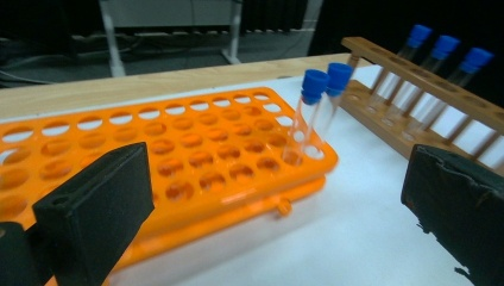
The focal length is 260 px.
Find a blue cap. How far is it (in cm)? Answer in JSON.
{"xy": [340, 70], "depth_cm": 16.8}
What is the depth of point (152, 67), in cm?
163.4
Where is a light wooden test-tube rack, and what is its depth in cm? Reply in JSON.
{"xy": [482, 111], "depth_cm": 23.7}
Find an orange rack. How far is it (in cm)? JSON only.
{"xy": [214, 135], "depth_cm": 21.6}
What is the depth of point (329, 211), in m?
0.23
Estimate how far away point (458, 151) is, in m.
0.31
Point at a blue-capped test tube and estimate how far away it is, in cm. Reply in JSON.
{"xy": [315, 80], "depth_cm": 16.1}
